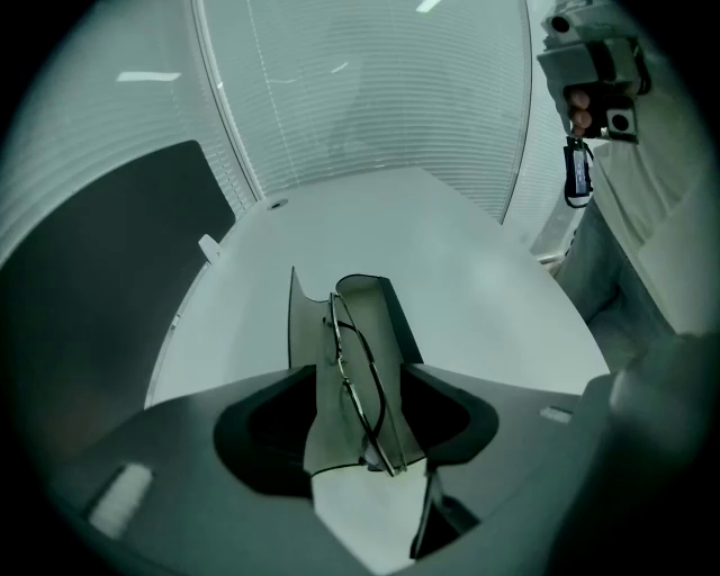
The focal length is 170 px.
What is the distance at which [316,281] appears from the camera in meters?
0.214

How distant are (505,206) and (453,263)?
846 mm

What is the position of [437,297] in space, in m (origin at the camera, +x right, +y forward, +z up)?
(0.083, 0.176, -0.013)

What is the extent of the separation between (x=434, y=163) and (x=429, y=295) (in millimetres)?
613

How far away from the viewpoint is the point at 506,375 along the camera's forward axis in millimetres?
113

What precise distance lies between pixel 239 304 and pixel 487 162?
921 millimetres

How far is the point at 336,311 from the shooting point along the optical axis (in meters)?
0.177

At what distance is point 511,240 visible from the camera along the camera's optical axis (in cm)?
22.1

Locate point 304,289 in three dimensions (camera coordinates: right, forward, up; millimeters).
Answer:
(-72, 208, -5)

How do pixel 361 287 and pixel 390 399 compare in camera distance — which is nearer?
pixel 390 399

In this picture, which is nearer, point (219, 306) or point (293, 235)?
point (219, 306)

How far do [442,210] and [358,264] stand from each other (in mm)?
210

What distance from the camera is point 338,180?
493 millimetres

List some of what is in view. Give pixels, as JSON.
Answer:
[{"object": "thin wire-framed glasses", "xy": [352, 360]}, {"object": "open dark grey glasses case", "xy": [380, 306]}]

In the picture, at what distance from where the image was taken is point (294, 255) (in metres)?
0.258

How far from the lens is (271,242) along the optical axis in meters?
0.298

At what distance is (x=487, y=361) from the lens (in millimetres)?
125

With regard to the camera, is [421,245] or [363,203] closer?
[421,245]
